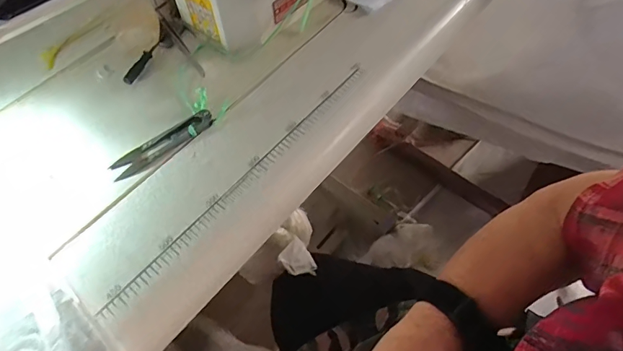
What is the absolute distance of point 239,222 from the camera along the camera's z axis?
14.05 inches

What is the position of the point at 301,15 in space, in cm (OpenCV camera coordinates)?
(-1.0, -17.1, 46.9)

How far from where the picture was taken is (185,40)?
471 mm

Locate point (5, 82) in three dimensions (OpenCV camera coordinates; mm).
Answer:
(-305, -92, 436)

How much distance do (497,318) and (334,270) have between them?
30.3cm

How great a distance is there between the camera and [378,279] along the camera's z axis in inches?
21.50

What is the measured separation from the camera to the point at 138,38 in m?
0.44

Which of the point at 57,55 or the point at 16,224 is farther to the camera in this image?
the point at 57,55

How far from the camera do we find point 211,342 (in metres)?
0.80

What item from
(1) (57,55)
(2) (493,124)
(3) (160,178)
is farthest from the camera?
(2) (493,124)

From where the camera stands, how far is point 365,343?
0.46m

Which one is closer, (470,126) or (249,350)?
(470,126)

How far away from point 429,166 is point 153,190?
75.4 cm

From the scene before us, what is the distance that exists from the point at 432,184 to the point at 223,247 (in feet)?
2.48

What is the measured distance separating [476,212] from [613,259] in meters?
0.75

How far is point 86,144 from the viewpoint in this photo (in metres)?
0.40

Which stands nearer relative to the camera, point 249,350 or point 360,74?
point 360,74

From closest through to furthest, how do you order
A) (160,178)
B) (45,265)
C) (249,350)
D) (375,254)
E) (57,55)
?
(45,265)
(160,178)
(57,55)
(249,350)
(375,254)

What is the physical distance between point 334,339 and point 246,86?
1.005 feet

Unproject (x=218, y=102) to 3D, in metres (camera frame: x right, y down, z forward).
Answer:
(-0.087, -0.068, 0.408)

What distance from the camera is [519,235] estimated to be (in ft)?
1.02

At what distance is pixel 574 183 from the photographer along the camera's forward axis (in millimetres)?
330

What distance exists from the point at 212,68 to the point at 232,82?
3.0 centimetres
